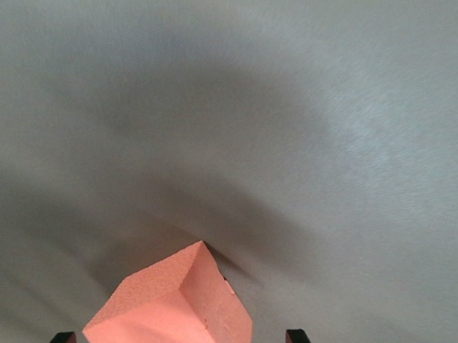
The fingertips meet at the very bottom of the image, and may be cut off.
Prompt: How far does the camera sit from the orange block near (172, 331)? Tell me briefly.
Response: 0.162 m or so.

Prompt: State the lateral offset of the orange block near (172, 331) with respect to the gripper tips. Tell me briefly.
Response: Just about 0.005 m to the left.

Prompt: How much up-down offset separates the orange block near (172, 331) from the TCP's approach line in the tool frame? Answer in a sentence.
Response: Nudge it 0.005 m up.

